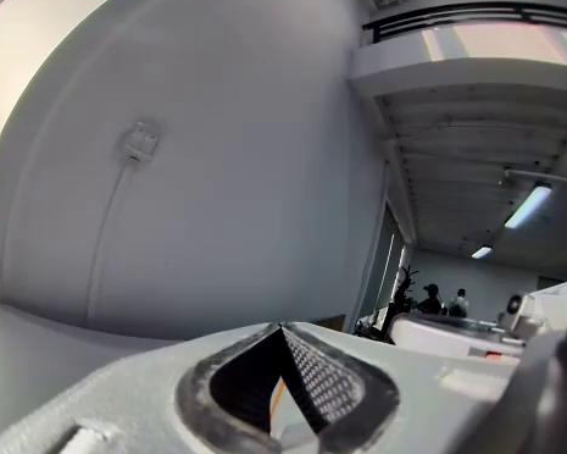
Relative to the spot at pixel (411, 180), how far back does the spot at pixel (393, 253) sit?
Approximately 1130mm.

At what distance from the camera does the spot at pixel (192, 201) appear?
The depth is 528mm.

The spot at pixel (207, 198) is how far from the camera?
The depth is 563mm.

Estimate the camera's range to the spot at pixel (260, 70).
About 625mm from the camera.

